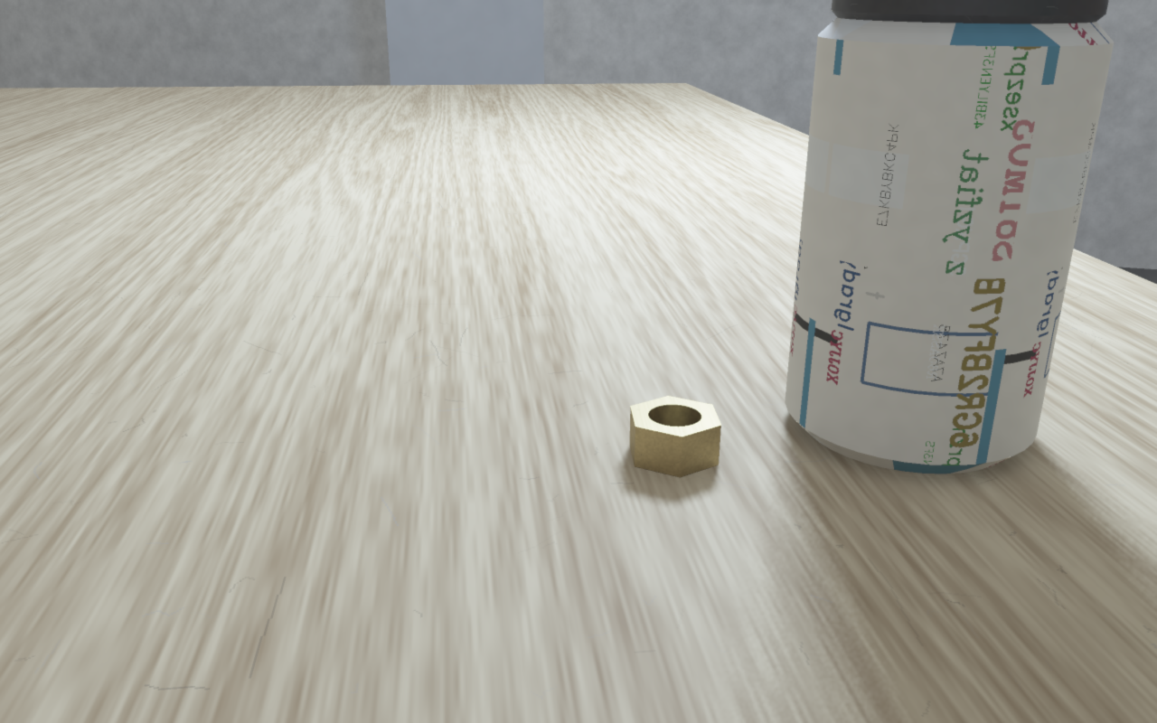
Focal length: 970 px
I want to know how far the jar at (940,224) is from the camera.
25.7 cm
between the nut at (674,442) and the spot at (1136,36) which is further from camera
the spot at (1136,36)
How far off is the spot at (815,397) from whoever took this picture?
29.6 cm
Judging by depth only, is the spot at (326,43) nearer to the viewer than the spot at (971,413)?
no
